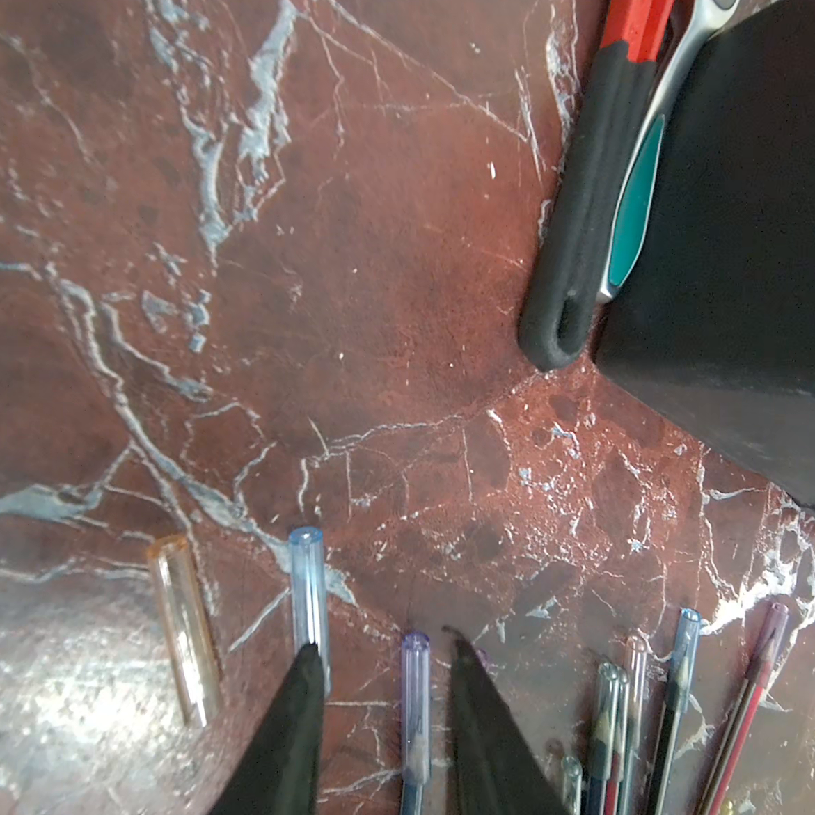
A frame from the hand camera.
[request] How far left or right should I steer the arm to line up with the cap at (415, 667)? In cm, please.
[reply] The TCP must translate sideways to align with the cap at (415, 667), by 1.1cm right.
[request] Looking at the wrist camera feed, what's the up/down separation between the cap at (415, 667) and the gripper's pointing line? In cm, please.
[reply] Aligning the fingers with the cap at (415, 667), as seen in the wrist camera, takes a vertical move of 6.4cm down.
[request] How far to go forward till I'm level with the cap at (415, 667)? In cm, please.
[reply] Along where the gripper points, the separation between its tips and the cap at (415, 667) is 4.3cm.
